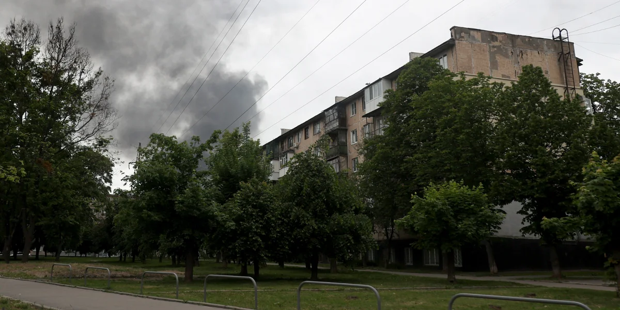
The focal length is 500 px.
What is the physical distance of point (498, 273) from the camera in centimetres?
3456

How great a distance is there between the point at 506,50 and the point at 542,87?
1457cm

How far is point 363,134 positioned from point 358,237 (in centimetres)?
2603

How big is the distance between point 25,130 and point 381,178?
24.5 metres

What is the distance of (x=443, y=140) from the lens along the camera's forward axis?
105ft

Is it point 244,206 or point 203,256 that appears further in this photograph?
point 203,256

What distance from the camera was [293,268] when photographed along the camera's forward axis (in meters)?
43.2

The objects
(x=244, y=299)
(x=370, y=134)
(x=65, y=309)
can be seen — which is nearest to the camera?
(x=65, y=309)

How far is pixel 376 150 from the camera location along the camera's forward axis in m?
37.6

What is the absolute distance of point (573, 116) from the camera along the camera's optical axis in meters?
28.9

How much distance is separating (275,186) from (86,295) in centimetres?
1517

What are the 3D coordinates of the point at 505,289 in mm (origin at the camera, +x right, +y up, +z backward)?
(8235, -5661, -21031)

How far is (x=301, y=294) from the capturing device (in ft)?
54.1

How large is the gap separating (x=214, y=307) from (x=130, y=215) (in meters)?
14.0

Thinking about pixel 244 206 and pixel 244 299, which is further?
pixel 244 206

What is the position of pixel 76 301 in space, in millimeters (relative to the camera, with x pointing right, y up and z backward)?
(-6505, -4085, -13891)

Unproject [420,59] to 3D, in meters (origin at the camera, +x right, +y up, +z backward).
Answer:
(8.52, 7.37, -38.28)

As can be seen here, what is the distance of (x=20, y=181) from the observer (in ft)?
118

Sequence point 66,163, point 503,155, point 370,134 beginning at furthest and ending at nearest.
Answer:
point 370,134 > point 66,163 > point 503,155

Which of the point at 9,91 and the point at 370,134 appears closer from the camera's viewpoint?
the point at 9,91

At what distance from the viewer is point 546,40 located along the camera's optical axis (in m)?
45.8

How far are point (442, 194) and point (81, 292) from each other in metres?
16.4

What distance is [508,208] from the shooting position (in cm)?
3888
